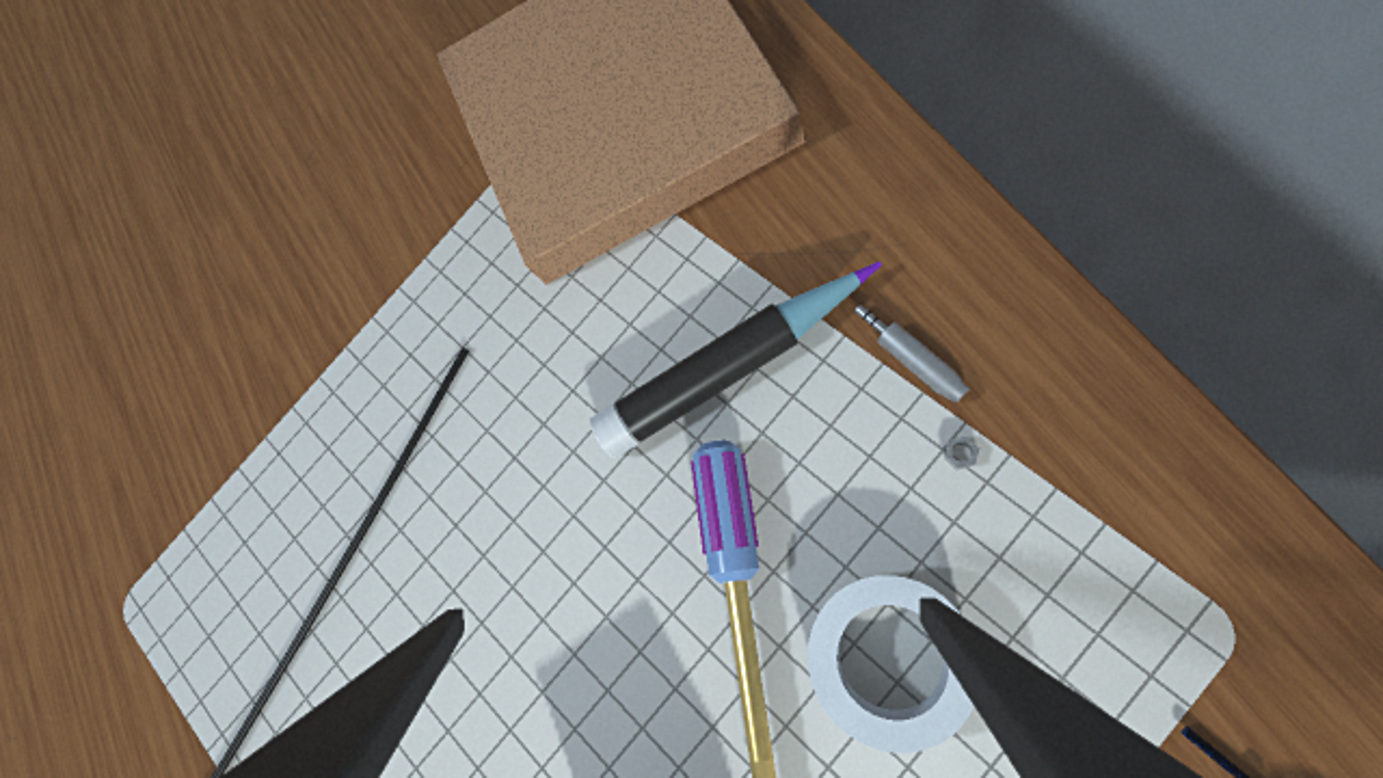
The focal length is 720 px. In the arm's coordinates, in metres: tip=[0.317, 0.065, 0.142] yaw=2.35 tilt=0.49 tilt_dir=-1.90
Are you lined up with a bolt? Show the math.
Bolt: pixel (1213, 753)
Spot straight below the gripper: (762, 603)
Error right in the image: about 0.125 m
Error up in the image: about -0.043 m
Image right, in the arm's axes = (cos(yaw), sin(yaw)) = (cos(2.35), sin(2.35)) = (-0.703, 0.711)
Image up, in the arm's axes = (-sin(yaw), cos(yaw)) = (-0.711, -0.703)
Move = error right * image right + error up * image up = 0.125 * (-0.703, 0.711) + (-0.043) * (-0.711, -0.703) = (-0.057, 0.119) m
Target = tip + move = (0.317, 0.065) + (-0.057, 0.119) = (0.260, 0.184) m
Distance to move = sqrt((-0.057)^2 + 0.119^2) = 0.132 m
Lined up (within 0.02 m)? 0.132 >= 0.02, so no
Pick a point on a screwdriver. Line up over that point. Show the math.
Screwdriver: pixel (733, 567)
Spot straight below the gripper: (762, 603)
Error right in the image: about -0.006 m
Error up in the image: about 0.012 m
Image right, in the arm's axes = (cos(yaw), sin(yaw)) = (cos(2.35), sin(2.35)) = (-0.703, 0.711)
Image up, in the arm's axes = (-sin(yaw), cos(yaw)) = (-0.711, -0.703)
Move = error right * image right + error up * image up = -0.006 * (-0.703, 0.711) + 0.012 * (-0.711, -0.703) = (-0.004, -0.013) m
Target = tip + move = (0.317, 0.065) + (-0.004, -0.013) = (0.313, 0.052) m
Distance to move = sqrt((-0.004)^2 + (-0.013)^2) = 0.014 m
Lined up already (within 0.02 m)? 0.014 < 0.02, so yes
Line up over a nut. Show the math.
Nut: pixel (962, 441)
Spot straight below the gripper: (762, 603)
Error right in the image: about 0.070 m
Error up in the image: about 0.049 m
Image right, in the arm's axes = (cos(yaw), sin(yaw)) = (cos(2.35), sin(2.35)) = (-0.703, 0.711)
Image up, in the arm's axes = (-sin(yaw), cos(yaw)) = (-0.711, -0.703)
Move = error right * image right + error up * image up = 0.070 * (-0.703, 0.711) + 0.049 * (-0.711, -0.703) = (-0.084, 0.015) m
Target = tip + move = (0.317, 0.065) + (-0.084, 0.015) = (0.233, 0.080) m
Distance to move = sqrt((-0.084)^2 + 0.015^2) = 0.085 m
Lined up already (within 0.02 m)? 0.085 >= 0.02, so no
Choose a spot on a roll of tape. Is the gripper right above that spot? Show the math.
Roll of tape: pixel (880, 722)
Spot straight below the gripper: (762, 603)
Error right in the image: about 0.036 m
Error up in the image: about -0.034 m
Image right, in the arm's axes = (cos(yaw), sin(yaw)) = (cos(2.35), sin(2.35)) = (-0.703, 0.711)
Image up, in the arm's axes = (-sin(yaw), cos(yaw)) = (-0.711, -0.703)
Move = error right * image right + error up * image up = 0.036 * (-0.703, 0.711) + (-0.034) * (-0.711, -0.703) = (-0.001, 0.049) m
Target = tip + move = (0.317, 0.065) + (-0.001, 0.049) = (0.316, 0.114) m
Distance to move = sqrt((-0.001)^2 + 0.049^2) = 0.049 m
Lined up (within 0.02 m)? 0.049 >= 0.02, so no
